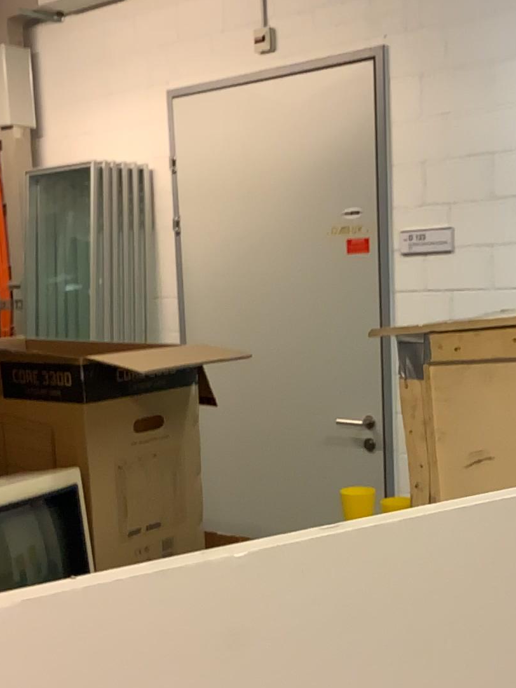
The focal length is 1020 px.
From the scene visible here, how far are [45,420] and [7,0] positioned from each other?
344cm

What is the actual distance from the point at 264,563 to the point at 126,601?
11 centimetres

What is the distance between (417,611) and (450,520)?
8 cm

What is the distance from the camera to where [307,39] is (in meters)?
3.85

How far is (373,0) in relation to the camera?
363 centimetres

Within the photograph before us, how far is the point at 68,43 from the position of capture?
4798 mm

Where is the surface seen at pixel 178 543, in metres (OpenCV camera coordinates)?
(-0.16, 0.41, 2.09)

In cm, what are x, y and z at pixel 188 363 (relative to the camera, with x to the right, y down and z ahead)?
(-15, 4, 220)

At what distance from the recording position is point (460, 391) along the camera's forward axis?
165 cm

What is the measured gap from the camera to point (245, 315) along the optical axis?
4133mm

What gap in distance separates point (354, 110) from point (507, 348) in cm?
228

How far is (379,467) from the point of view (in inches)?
141

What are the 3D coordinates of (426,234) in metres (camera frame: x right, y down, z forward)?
(0.59, -0.38, 3.54)

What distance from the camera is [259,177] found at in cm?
405

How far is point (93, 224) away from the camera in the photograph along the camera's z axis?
4514 mm

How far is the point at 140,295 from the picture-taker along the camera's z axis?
4420mm
